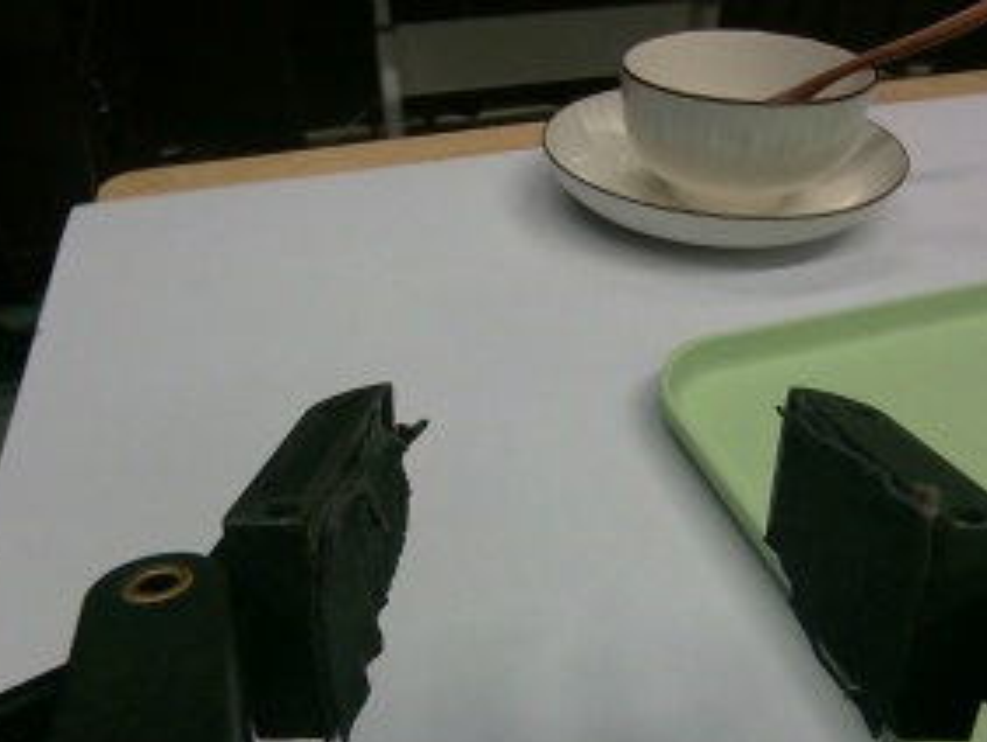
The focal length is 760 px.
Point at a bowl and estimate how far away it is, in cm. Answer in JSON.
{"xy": [736, 148], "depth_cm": 32.4}
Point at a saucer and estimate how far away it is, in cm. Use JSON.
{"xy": [701, 222], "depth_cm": 32.5}
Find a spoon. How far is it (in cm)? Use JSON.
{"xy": [936, 40], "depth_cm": 33.4}
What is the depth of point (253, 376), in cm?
28.8
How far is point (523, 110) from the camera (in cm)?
216.2
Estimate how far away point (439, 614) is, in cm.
20.7
